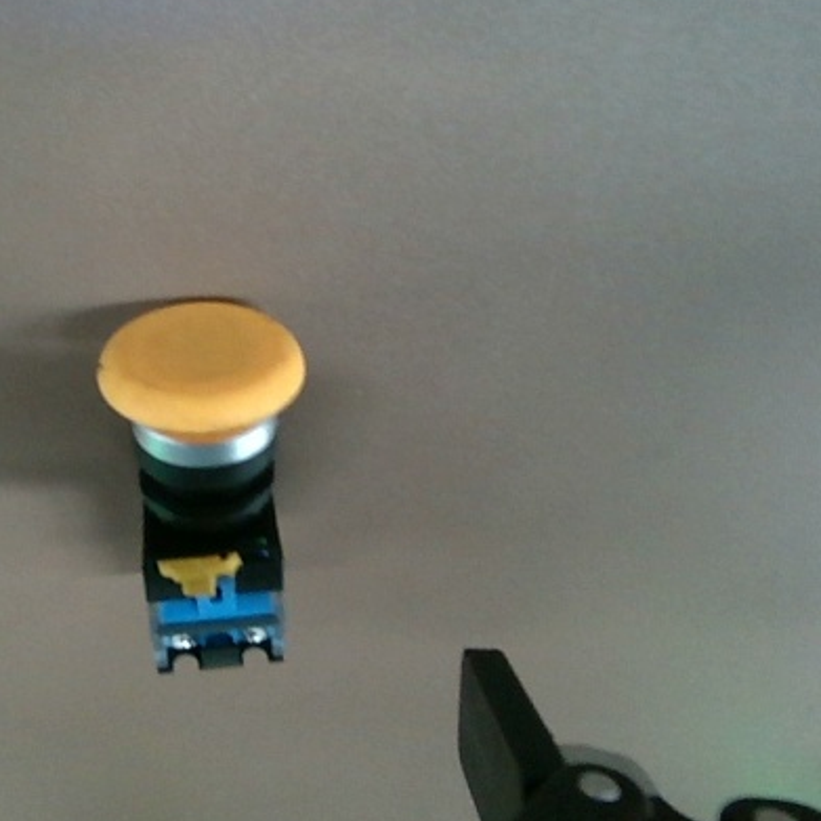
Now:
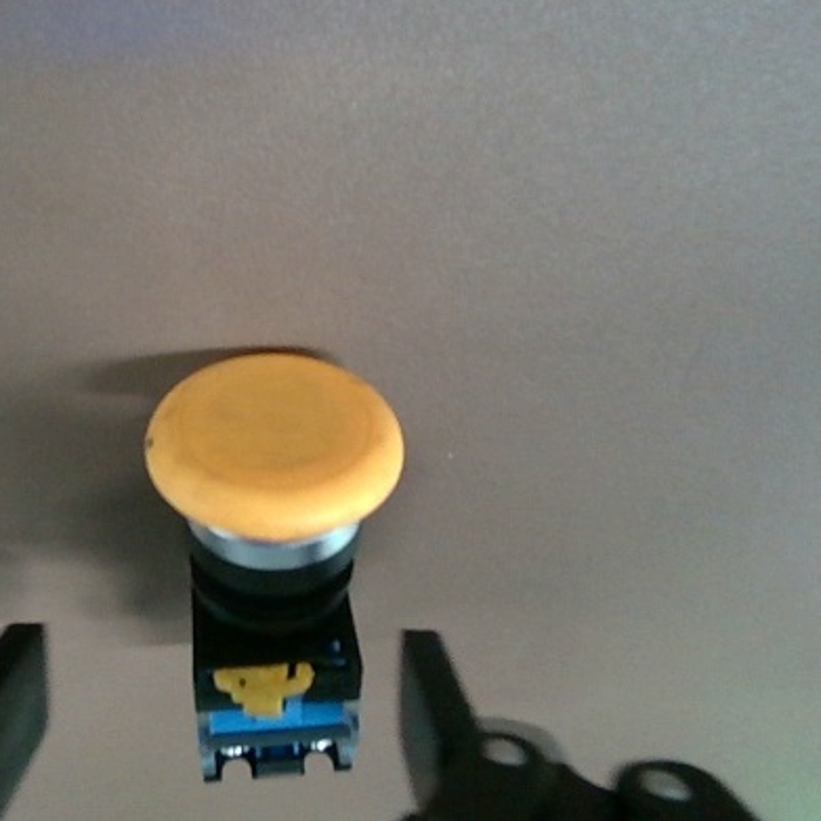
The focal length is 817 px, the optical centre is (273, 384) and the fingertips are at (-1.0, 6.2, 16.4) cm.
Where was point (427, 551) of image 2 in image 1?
[348, 479]
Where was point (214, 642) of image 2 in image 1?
[158, 539]
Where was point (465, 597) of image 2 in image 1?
[386, 523]
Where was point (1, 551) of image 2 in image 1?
out of view
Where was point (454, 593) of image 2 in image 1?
[376, 519]
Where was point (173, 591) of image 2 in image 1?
[123, 517]
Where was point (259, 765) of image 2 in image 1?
[204, 656]
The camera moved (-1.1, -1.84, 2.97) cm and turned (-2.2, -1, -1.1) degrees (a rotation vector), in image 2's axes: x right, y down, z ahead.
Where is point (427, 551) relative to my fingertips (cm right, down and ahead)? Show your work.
In image 1: (348, 479)
Lens distortion: small
Corrected for the turn = (348, 479) rotated by (2.2, 1, 1.1) degrees = (361, 449)
Shift in y = 449 - 551 = -102 px
Pixels from centre = 449 - 384 = 65 px
Depth = (focal length × move down - pixels from centre × move ahead) / shift = (817 × (-1.84) - 65 × 2.97) / (-102) = (-1503.28 - 193.05) / (-102) = -1696.33 / (-102) = 16.6 cm
Right of the camera = (x - centre x) × depth / focal length = (427 - 273) × 16.6 / 817 = 3.1 cm
Down from the camera = (y - centre y) × depth / focal length = (551 - 384) × 16.6 / 817 = 3.4 cm
From the fingertips = (right, down, depth) - fingertips = (3.1, 3.4, 16.6) - (-1.0, 6.2, 16.4) = (4.1, -2.8, 0.2) cm
Between the fingers? no
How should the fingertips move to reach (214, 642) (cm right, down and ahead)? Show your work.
In image 1: (158, 539)
Lens distortion: small
Corrected for the turn = (158, 539) rotated by (2.2, 1, 1.1) degrees = (171, 504)
Shift in y = 504 - 642 = -138 px
Pixels from centre = 504 - 384 = 120 px
Depth = (focal length × move down - pixels from centre × move ahead) / shift = (817 × (-1.84) - 120 × 2.97) / (-138) = (-1503.28 - 356.4) / (-138) = -1859.68 / (-138) = 13.5 cm
Right of the camera = (x - centre x) × depth / focal length = (214 - 273) × 13.5 / 817 = -1.0 cm
Down from the camera = (y - centre y) × depth / focal length = (642 - 384) × 13.5 / 817 = 4.3 cm
From the fingertips = (right, down, depth) - fingertips = (-1.0, 4.3, 13.5) - (-1.0, 6.2, 16.4) = (0.0, -1.9, -2.9) cm
Between the fingers? no
